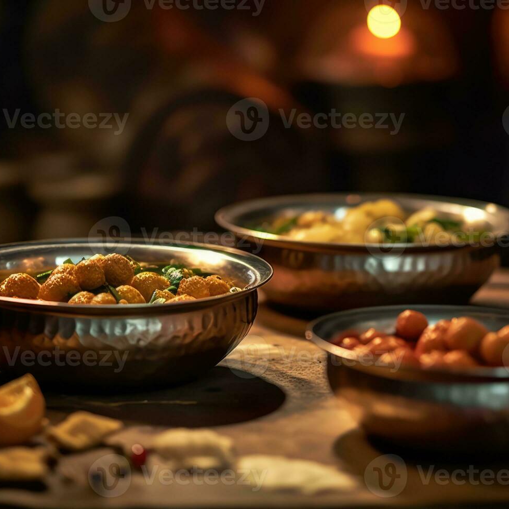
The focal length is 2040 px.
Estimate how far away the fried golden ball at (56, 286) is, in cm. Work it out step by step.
Edge pixels: (39, 289), (80, 289)
Actual size: about 2.1 cm
Apparent size = 80 - 39 = 41 px
Distance from the camera = focal length * actual size / apparent size = 2040 * 2.1 / 41 = 104.5 cm
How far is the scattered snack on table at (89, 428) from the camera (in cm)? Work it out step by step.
Edge pixels: (46, 432), (123, 424)
Actual size: about 3.7 cm
Apparent size = sqrt((123 - 46)^2 + (432 - 424)^2) = 77 px
Distance from the camera = focal length * actual size / apparent size = 2040 * 3.7 / 77 = 98.0 cm
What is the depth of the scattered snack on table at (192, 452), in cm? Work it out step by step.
Edge pixels: (149, 447), (233, 451)
Actual size: about 4.0 cm
Apparent size = sqrt((233 - 149)^2 + (451 - 447)^2) = 84 px
Distance from the camera = focal length * actual size / apparent size = 2040 * 4.0 / 84 = 97.1 cm
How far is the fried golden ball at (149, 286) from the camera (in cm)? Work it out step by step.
Edge pixels: (130, 283), (170, 285)
Actual size: about 2.1 cm
Apparent size = sqrt((170 - 130)^2 + (285 - 283)^2) = 40 px
Distance from the camera = focal length * actual size / apparent size = 2040 * 2.1 / 40 = 107.1 cm
